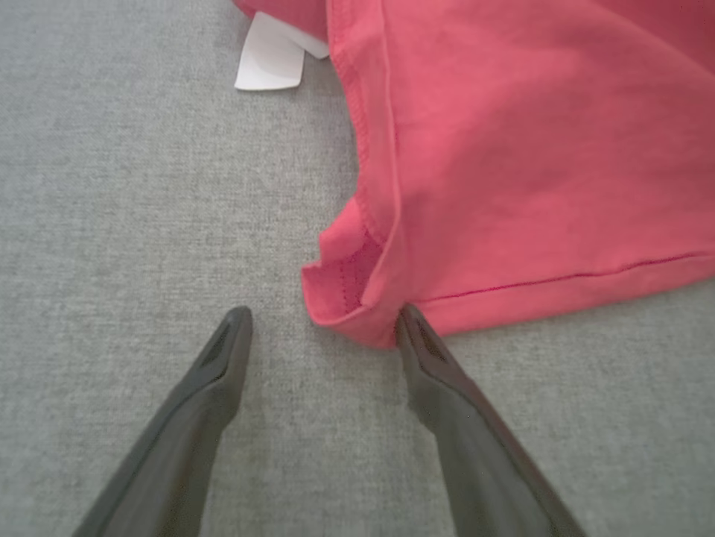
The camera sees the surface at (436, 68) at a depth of 0.113 m.
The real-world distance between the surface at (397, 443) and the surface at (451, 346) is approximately 0.033 m.
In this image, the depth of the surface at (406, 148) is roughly 0.106 m.
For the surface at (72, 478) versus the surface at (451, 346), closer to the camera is the surface at (72, 478).
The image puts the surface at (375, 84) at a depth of 0.110 m.
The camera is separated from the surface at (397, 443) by 0.098 m.
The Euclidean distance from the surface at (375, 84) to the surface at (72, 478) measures 0.134 m.
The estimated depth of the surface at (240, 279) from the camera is 0.107 m.
